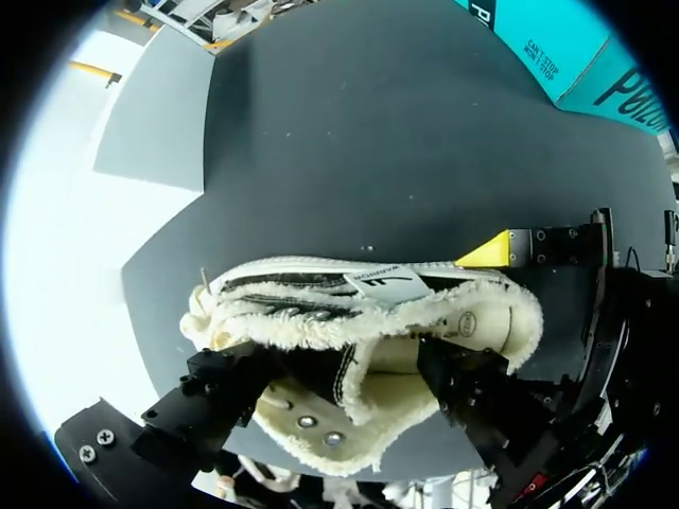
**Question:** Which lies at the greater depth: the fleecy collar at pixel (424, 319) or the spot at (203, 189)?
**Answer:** spot at (203, 189)

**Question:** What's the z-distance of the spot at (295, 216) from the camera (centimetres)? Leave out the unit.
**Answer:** 18.0

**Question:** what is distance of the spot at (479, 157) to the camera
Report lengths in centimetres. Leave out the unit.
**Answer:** 13.7

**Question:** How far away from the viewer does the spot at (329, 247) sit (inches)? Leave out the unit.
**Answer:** 6.8

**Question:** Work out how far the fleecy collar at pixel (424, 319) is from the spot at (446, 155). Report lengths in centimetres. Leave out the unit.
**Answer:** 12.8

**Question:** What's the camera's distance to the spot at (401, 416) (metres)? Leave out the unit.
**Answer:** 0.091

